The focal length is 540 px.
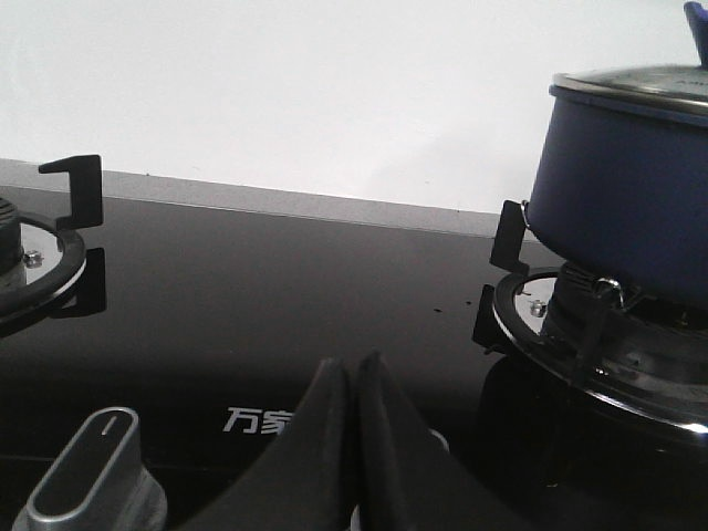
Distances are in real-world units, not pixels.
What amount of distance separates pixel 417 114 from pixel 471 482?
50.4 centimetres

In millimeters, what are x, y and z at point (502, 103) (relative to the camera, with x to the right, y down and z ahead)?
(149, -141, 551)

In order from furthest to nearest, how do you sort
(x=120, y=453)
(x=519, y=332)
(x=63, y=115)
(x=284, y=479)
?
(x=63, y=115) → (x=519, y=332) → (x=120, y=453) → (x=284, y=479)

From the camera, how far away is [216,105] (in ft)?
1.735

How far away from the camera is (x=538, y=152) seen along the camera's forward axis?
0.572m

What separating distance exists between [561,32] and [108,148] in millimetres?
454

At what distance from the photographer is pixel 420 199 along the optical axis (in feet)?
1.911

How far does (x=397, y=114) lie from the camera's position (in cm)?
54.7

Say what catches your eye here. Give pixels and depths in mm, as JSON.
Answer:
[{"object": "steel-rimmed lid", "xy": [631, 90], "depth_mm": 250}, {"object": "silver control knob", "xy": [94, 470], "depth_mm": 155}]

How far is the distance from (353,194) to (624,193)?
342 millimetres

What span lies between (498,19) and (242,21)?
0.240 metres

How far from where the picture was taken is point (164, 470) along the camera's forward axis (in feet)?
0.687

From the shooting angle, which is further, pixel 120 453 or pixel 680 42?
pixel 680 42

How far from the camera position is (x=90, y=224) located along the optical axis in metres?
0.377

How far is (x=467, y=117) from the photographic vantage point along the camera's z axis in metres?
0.553

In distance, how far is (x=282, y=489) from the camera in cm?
6.7

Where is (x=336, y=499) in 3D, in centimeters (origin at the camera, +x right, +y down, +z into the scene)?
(-0.2, 3.1, 6.7)

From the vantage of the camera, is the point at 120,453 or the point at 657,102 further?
the point at 657,102
